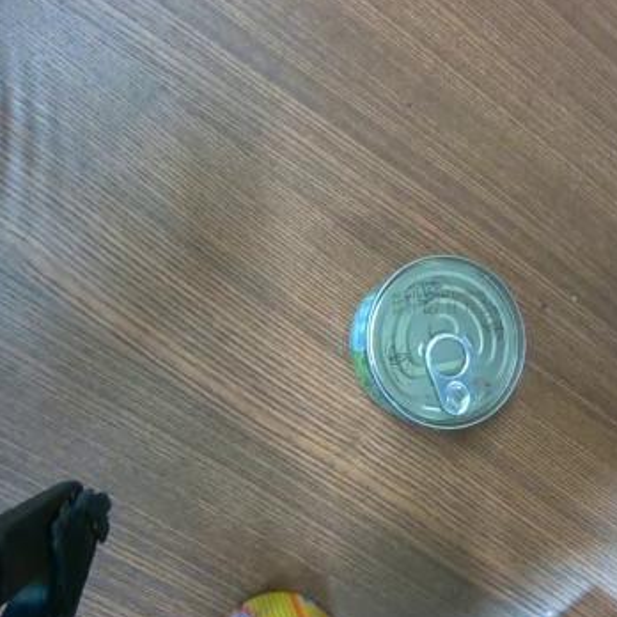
measured fingertip distance to the round tin can at x=437, y=343: 15.9 cm
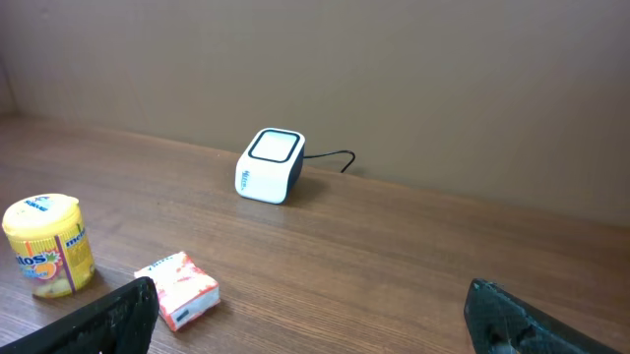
measured fingertip distance to the can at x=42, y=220: 31.5 cm
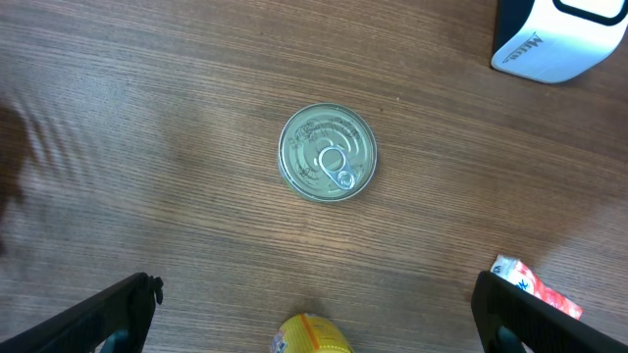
measured fingertip distance to the round tin can at x=328, y=147: 15.7 cm
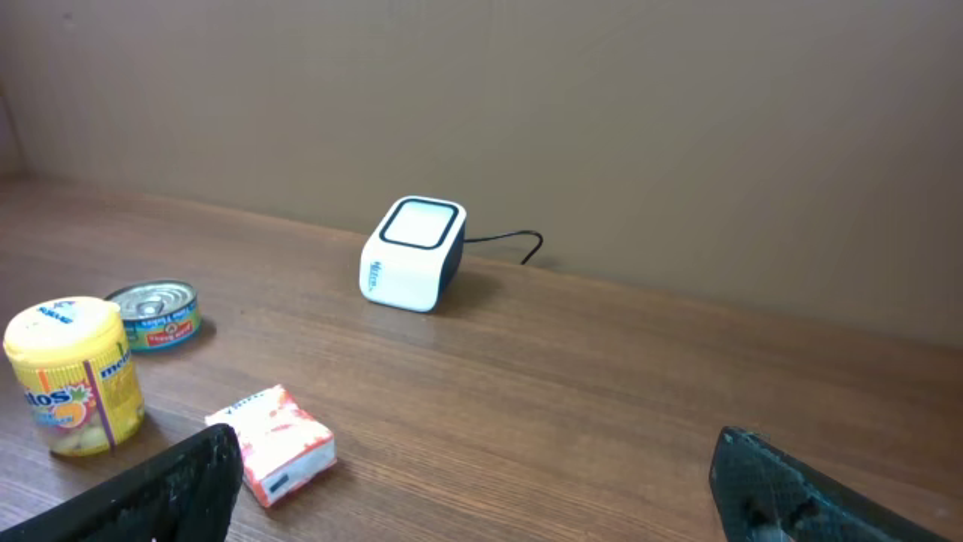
measured fingertip distance to the can at x=65, y=337: 31.5 cm
